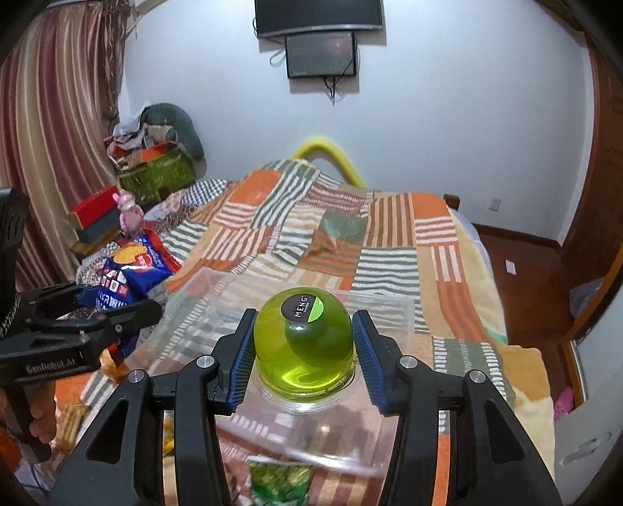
Planning a pinch grasp on the green jelly cup: how wide is it (m)?
approx. 0.042 m
What's the camera depth reading for the green jelly cup (m)?
approx. 0.091 m
